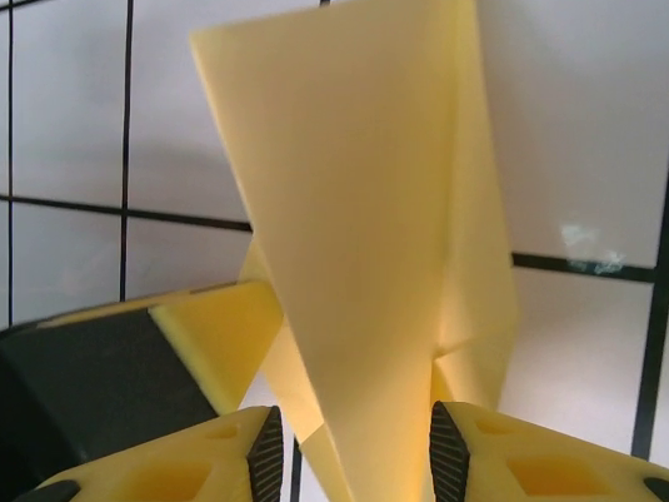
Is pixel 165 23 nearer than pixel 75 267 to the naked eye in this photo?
Yes

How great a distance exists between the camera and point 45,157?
249mm

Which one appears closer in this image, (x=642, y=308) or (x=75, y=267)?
(x=642, y=308)

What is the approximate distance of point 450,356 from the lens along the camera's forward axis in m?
0.139

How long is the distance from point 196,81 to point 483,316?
0.136m

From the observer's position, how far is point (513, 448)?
2.79 inches

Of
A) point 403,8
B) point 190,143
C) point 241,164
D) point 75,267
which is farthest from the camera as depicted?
point 75,267

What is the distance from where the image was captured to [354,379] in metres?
0.125

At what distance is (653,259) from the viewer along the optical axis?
0.369 feet

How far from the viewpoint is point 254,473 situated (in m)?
0.078

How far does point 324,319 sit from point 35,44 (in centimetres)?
23.1

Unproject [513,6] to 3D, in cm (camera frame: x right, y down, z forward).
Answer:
(4.6, -6.3, 12.6)

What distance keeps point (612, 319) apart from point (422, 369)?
50 mm

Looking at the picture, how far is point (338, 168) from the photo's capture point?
0.112 metres

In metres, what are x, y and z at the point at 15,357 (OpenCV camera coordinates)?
(-0.072, 0.024, 0.113)

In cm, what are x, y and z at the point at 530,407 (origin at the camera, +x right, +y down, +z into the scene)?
(5.2, 4.1, 13.0)

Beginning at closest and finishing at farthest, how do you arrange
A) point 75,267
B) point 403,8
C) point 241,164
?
point 241,164 → point 403,8 → point 75,267

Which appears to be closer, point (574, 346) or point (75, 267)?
point (574, 346)

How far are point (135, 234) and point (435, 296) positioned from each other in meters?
0.139

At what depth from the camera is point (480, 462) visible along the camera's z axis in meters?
0.067

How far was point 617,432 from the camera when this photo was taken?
4.68 inches

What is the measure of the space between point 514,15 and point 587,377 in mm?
94

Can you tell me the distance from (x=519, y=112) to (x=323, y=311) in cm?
7.2
